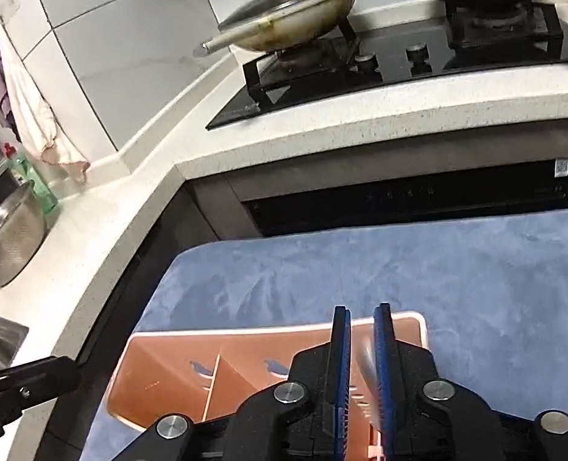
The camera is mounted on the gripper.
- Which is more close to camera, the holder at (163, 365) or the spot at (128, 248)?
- The holder at (163, 365)
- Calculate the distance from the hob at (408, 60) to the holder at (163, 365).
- 587 mm
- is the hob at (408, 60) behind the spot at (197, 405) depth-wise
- Yes
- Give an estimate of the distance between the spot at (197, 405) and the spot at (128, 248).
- 372 mm
